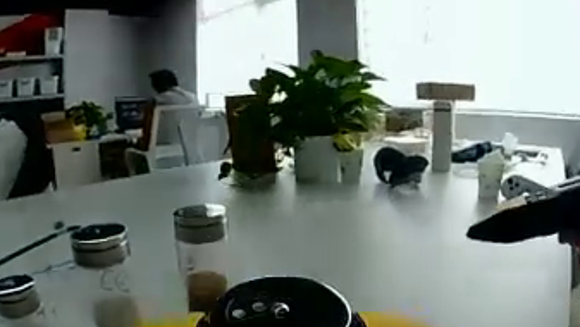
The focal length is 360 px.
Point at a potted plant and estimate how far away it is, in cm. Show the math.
Location: (315, 112)
Edge pixels: (298, 67), (358, 160)
Apparent size = √((358 − 298)² + (160 − 67)²) = 111 px
Real size ≈ 29.9 cm
Depth = focal length × real size ÷ apparent size = 360 × 29.9 ÷ 111 = 97.0 cm
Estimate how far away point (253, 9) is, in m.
3.397
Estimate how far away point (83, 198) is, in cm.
84.3
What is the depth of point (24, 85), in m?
3.647
